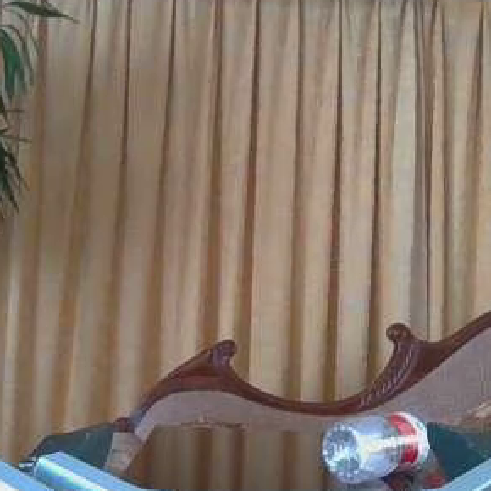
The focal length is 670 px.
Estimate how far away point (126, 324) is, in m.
2.638
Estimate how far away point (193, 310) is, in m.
2.631
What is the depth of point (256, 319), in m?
2.643
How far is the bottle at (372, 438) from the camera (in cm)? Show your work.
True size ≈ 6.1 cm
Edges: (368, 416), (381, 477)
Size in the image = √((381 − 368)² + (477 − 416)²) = 62 px
Distance from the camera = focal length × true size ÷ size in the image = 670 × 6.1 ÷ 62 = 65.9 cm
